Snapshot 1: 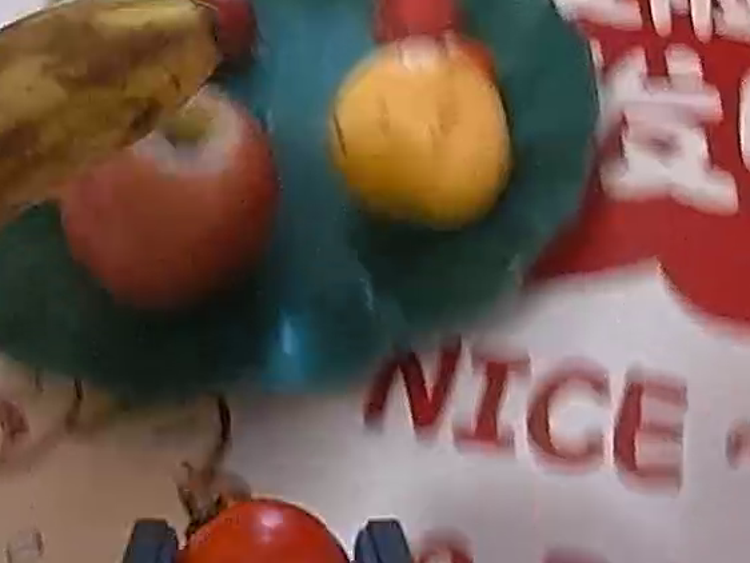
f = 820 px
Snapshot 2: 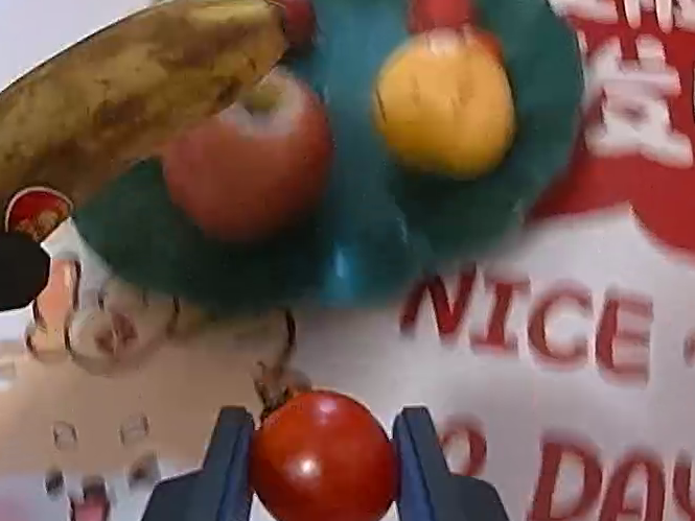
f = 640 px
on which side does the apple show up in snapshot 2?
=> Left
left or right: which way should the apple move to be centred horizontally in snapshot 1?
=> Right
